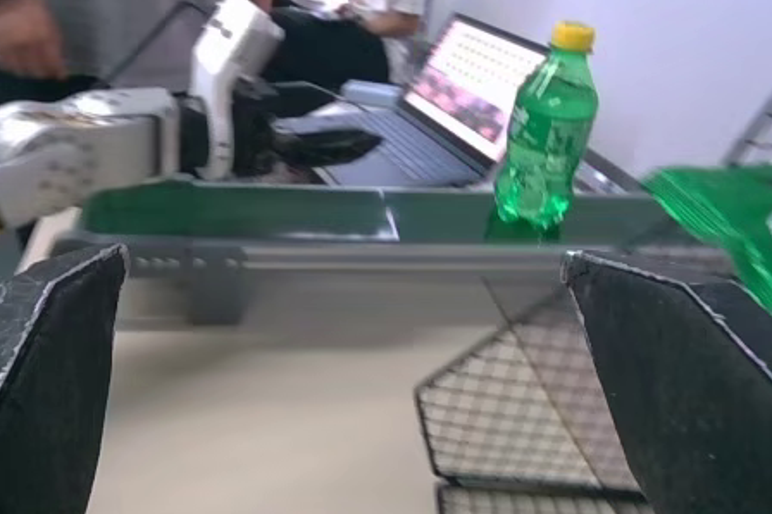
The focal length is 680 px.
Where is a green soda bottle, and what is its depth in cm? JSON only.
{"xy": [557, 97], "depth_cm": 49.6}
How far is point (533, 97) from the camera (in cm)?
50.3
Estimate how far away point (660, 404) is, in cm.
7.9
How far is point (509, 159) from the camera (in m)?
0.536
